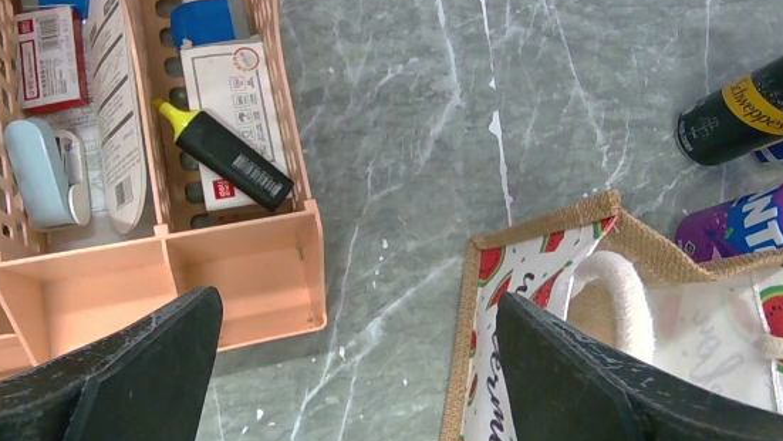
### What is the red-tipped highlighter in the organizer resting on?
Its tip is yellow, not red; it rests on a white package.

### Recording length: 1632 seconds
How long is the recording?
The recording is 1632 seconds long.

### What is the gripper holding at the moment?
The gripper isn't holding anything; its two dark fingers are apart with nothing between them.

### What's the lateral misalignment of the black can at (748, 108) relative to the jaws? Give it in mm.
279 millimeters right

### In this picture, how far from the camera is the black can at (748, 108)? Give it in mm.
roughly 404 millimeters

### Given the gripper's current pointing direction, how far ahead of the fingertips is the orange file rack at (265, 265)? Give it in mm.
roughly 145 millimeters

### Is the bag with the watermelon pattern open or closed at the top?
The bag is open at the top.

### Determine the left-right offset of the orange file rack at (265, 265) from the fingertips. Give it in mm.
69 millimeters left

